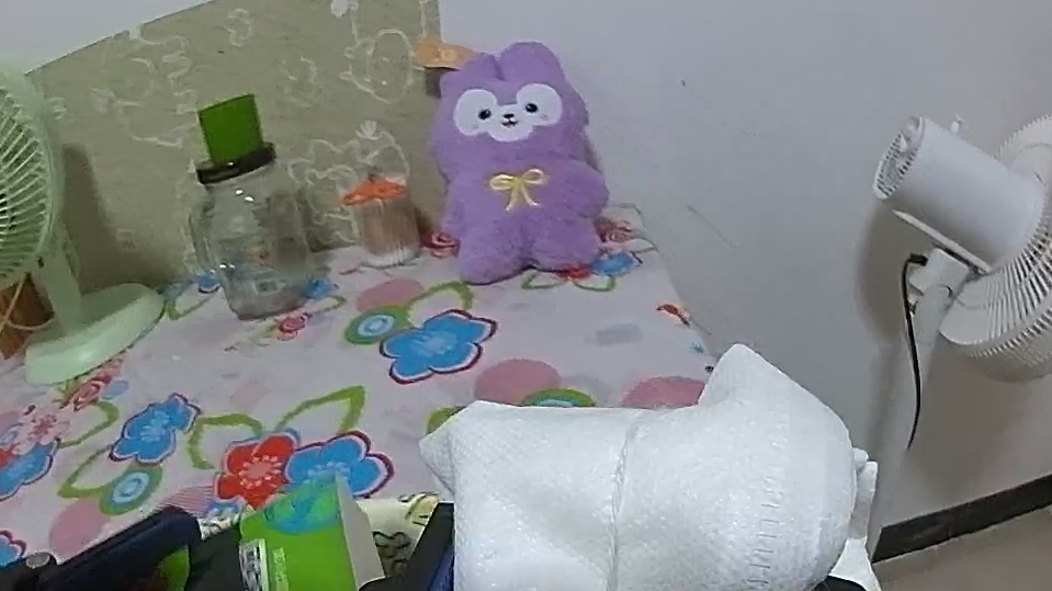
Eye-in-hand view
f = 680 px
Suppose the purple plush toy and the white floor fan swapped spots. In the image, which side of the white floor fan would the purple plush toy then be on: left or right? right
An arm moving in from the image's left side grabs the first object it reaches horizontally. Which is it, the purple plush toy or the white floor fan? the purple plush toy
